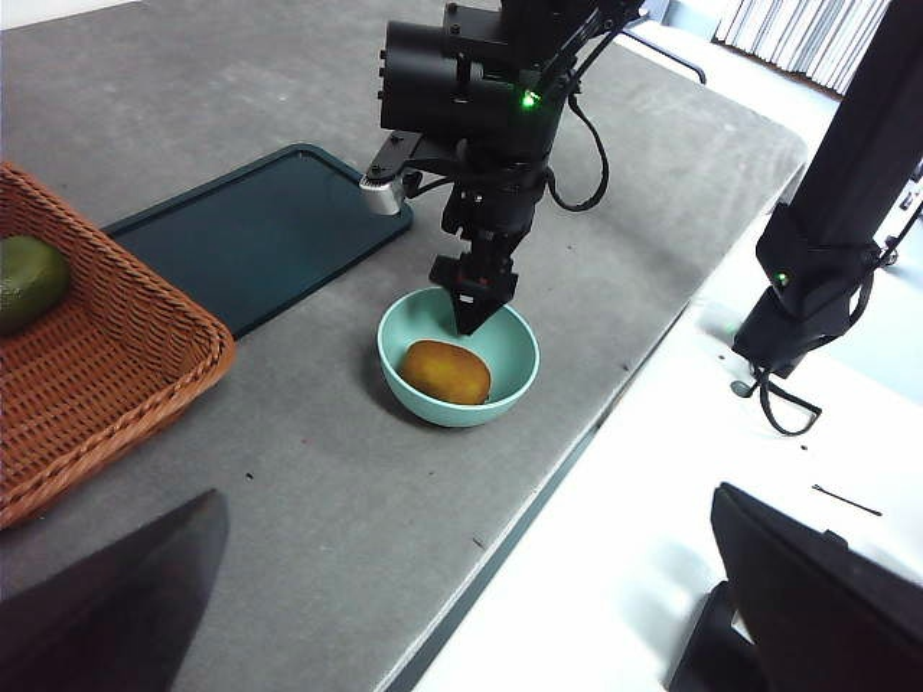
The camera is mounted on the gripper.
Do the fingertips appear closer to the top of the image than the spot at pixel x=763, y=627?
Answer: yes
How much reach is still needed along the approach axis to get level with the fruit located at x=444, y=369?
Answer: about 34 cm
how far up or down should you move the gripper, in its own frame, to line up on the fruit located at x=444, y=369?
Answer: 11 cm down
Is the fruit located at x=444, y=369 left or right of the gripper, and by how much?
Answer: 2 cm left
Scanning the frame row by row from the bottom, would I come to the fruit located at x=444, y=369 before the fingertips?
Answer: no
